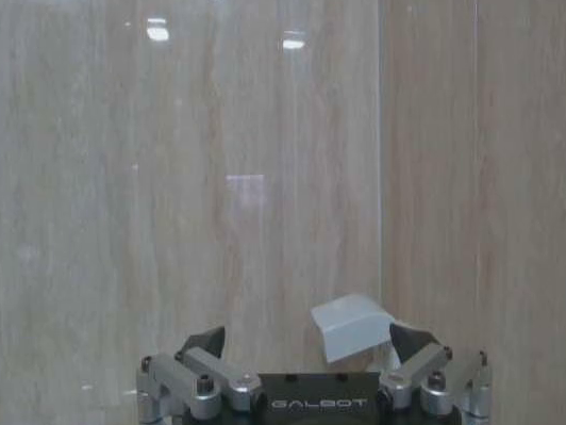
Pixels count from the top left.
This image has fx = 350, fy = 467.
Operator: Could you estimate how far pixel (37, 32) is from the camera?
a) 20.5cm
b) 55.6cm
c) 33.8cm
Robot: b) 55.6cm
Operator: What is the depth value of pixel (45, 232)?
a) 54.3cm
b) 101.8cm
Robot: a) 54.3cm
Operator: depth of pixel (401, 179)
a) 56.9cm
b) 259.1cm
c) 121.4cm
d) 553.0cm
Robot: a) 56.9cm
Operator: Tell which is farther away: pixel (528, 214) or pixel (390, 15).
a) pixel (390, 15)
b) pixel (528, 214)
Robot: a) pixel (390, 15)
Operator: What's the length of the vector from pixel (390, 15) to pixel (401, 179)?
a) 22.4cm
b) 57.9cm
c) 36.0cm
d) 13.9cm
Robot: a) 22.4cm
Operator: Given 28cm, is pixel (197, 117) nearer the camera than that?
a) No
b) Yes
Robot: a) No
